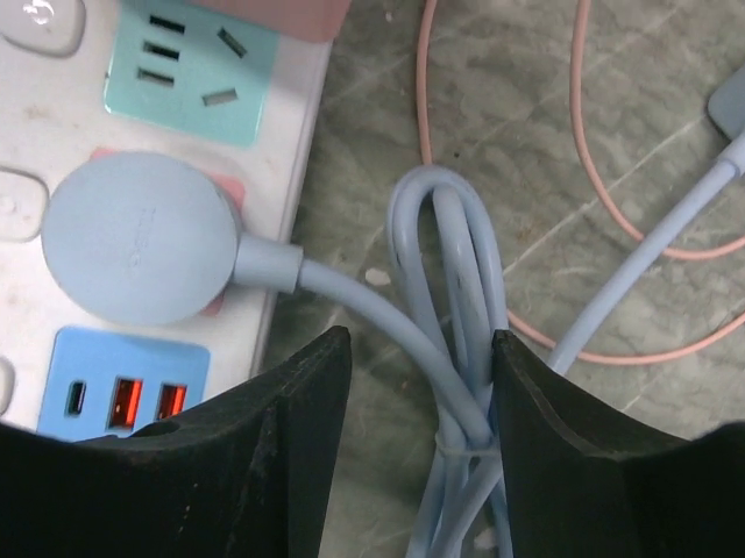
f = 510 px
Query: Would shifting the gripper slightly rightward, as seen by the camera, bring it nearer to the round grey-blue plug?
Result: No.
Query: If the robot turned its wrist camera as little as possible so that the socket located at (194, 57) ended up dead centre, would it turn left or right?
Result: Left.
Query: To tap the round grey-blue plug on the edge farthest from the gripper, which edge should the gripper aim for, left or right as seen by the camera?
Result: Left.
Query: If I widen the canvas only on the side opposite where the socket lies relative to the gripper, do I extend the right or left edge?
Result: Right.
